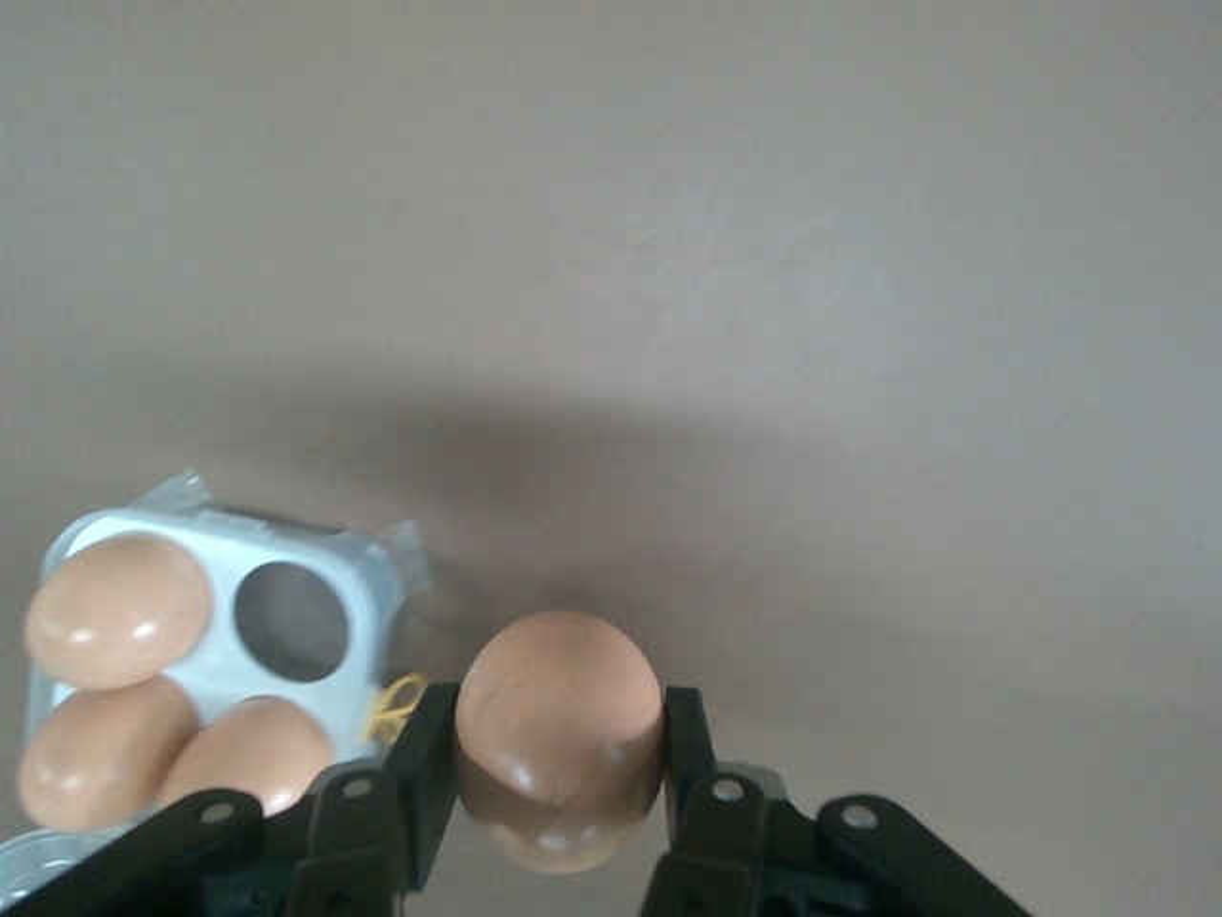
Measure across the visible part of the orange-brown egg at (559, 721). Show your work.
Actual size ≈ 4.9 cm
Endpoints: (559, 612), (559, 874)
Size in pixels = 874 - 612 = 262 px
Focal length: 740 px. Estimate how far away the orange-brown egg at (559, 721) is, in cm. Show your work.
Depth = focal length * actual size / size in pixels = 740 * 4.9 / 262 = 13.8 cm
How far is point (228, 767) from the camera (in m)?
0.208
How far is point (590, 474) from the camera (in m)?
0.251
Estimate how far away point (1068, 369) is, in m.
0.242
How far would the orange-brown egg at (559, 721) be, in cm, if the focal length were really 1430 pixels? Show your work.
Depth = focal length * actual size / size in pixels = 1430 * 4.9 / 262 = 26.7 cm
